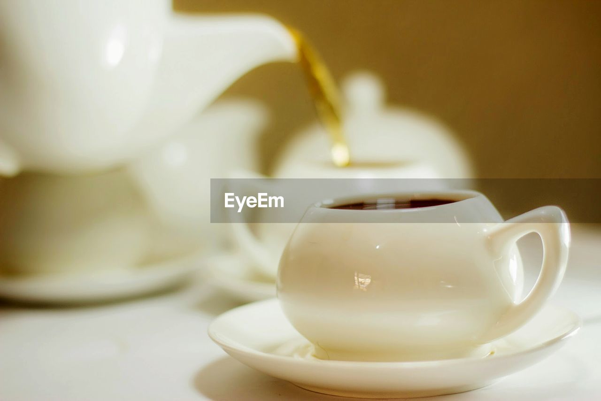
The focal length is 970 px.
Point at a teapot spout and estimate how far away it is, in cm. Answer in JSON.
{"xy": [208, 64], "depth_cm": 51.6}
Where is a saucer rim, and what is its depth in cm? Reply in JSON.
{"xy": [384, 364], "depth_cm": 33.4}
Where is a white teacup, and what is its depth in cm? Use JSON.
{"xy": [414, 278], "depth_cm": 34.9}
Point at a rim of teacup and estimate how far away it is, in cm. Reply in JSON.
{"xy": [399, 195], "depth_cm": 40.0}
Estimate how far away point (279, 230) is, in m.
0.51
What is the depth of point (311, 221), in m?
0.37
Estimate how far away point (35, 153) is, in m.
0.48
